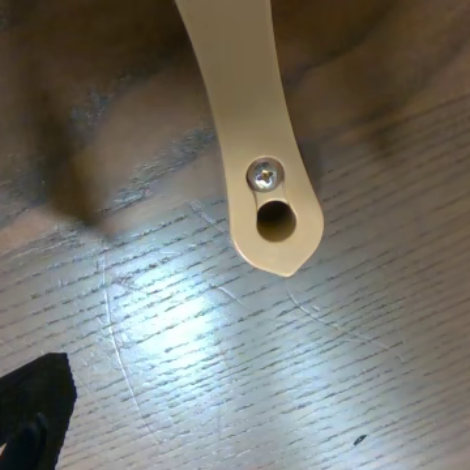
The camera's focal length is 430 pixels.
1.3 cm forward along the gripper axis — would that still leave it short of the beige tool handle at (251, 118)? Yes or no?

Yes.

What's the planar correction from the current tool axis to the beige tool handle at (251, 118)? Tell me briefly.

0.5 cm left and 5.4 cm up in the gripper frame.

